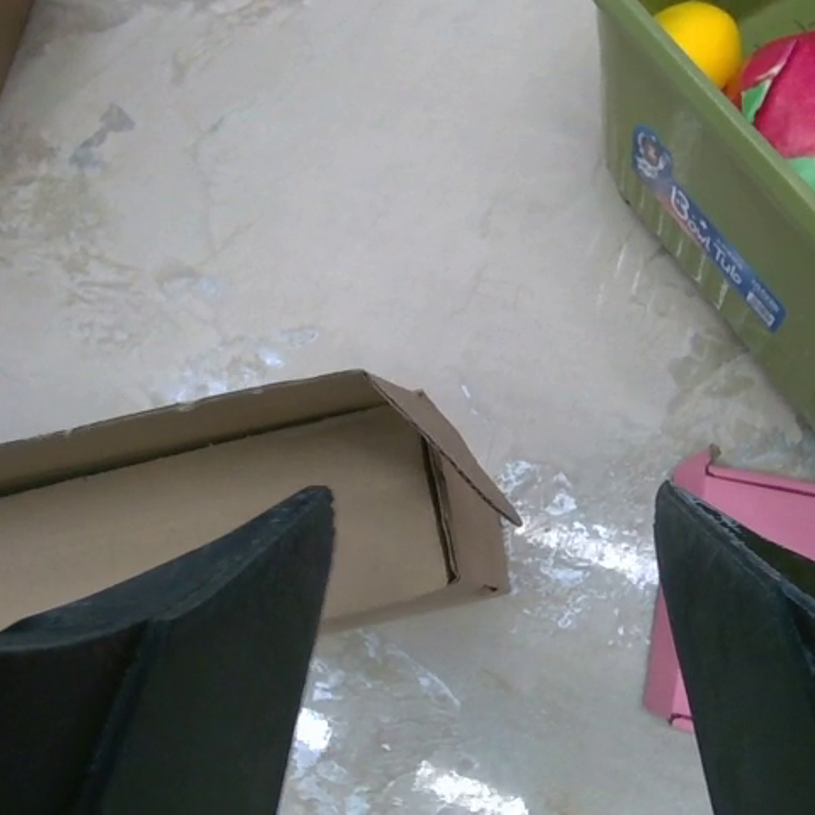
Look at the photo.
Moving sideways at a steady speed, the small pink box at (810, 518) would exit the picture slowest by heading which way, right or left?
Left
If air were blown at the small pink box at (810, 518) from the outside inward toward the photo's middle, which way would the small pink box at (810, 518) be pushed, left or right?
Left
